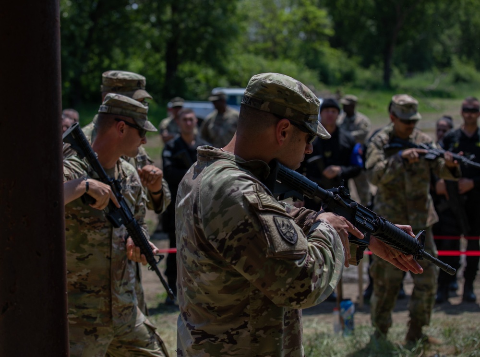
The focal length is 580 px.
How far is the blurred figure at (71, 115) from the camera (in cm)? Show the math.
Edges: (62, 110), (79, 119)
Physical span: about 23.8 cm
Span in pixels = sqrt((79 - 62)^2 + (119 - 110)^2) = 19 px
Distance = focal length * physical span / span in pixels = 580 * 23.8 / 19 = 726.5 cm
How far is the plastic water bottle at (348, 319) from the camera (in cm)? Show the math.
Edges: (347, 299), (347, 335)
Physical span: about 36.7 cm
Span in pixels = 335 - 299 = 36 px
Distance = focal length * physical span / span in pixels = 580 * 36.7 / 36 = 591.3 cm
